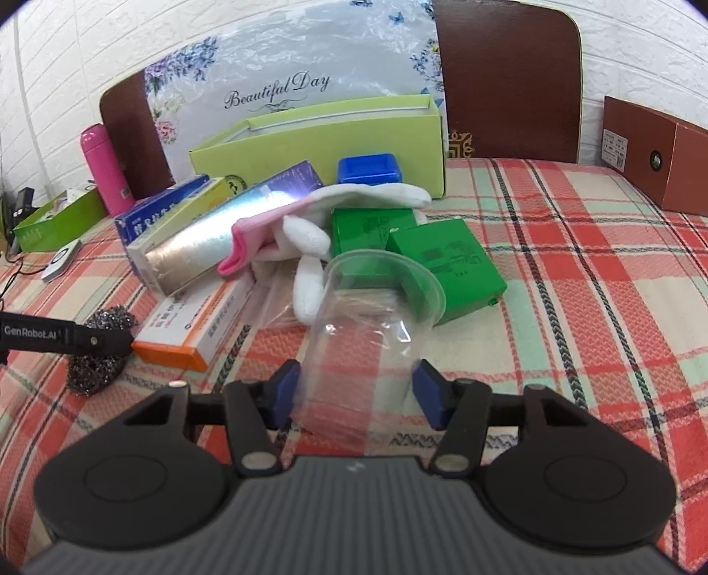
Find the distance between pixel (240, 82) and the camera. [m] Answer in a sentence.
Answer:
Relative to the camera, pixel (240, 82) sits at a depth of 0.398 meters.
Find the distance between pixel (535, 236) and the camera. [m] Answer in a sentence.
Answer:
Relative to the camera, pixel (535, 236) sits at a depth of 0.254 meters.
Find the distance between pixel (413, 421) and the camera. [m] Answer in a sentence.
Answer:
Relative to the camera, pixel (413, 421) sits at a depth of 0.148 meters.
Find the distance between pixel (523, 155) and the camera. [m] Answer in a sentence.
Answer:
Relative to the camera, pixel (523, 155) sits at a depth of 0.404 meters.
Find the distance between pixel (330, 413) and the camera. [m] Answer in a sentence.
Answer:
Relative to the camera, pixel (330, 413) sits at a depth of 0.115 meters.
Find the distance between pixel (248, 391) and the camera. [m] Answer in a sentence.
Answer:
Relative to the camera, pixel (248, 391) sits at a depth of 0.088 meters.
